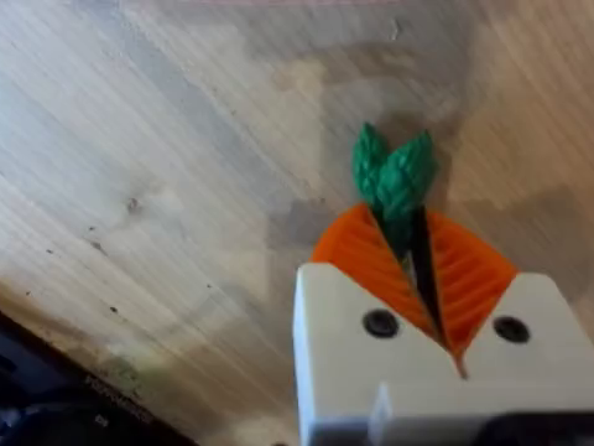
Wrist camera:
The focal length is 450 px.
Need depth of the vegetable at (392, 174) from the camera. I need it in centimeters.
18cm
What's the depth of the point at (536, 358) in this frame? I need it in centimeters.
11cm
Estimate, in the real 3D scene, the distance from the vegetable at (392, 174) to the point at (27, 234). I need it in centimeters.
16cm
Could you estimate how far the point at (410, 26) is from the camera? I need it in centimeters.
17cm
Is it more than 28cm from the camera to the point at (547, 216)? Yes or no?
no
